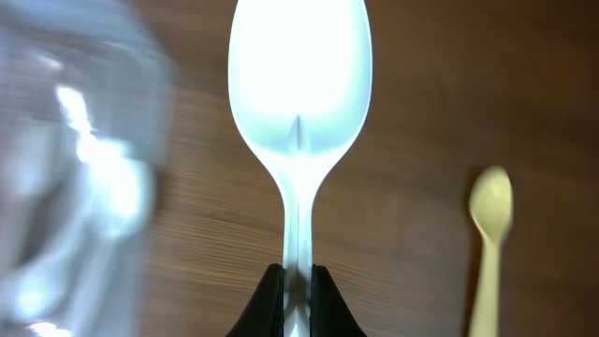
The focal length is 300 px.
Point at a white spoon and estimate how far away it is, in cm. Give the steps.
Location: (124, 178)
Endpoints: (99, 308), (127, 158)
Span in the image = √((127 - 99)² + (308 - 158)²) = 153 px
Physical span ≈ 12.1 cm
Distance from the camera = focal length · physical span / span in the image = 300 · 12.1 / 153 = 23.7 cm
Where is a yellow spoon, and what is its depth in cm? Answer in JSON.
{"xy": [491, 191], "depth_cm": 24.6}
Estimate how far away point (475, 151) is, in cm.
26.0
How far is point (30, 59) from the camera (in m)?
0.246
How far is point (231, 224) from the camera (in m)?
0.248
